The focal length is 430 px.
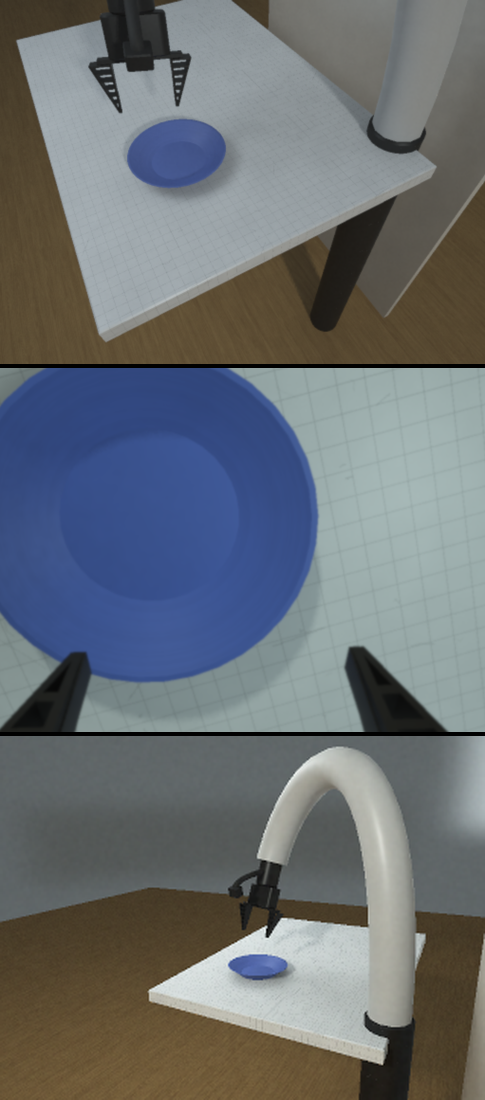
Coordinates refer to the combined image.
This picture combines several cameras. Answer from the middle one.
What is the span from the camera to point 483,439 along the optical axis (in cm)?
21.4

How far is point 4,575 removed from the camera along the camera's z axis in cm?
18.6

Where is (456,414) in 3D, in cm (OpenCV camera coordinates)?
(10.4, -6.6, 20.8)

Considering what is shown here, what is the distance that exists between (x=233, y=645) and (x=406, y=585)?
9.9cm

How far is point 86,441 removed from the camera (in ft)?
0.61

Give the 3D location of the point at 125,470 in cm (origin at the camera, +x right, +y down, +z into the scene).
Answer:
(-5.4, -3.7, 19.3)

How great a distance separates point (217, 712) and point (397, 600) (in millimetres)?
117

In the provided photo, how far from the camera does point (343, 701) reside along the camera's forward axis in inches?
10.03

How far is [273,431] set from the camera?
0.18 metres

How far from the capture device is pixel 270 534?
20.3 centimetres

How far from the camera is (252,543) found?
208 millimetres

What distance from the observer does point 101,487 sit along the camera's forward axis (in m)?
0.19
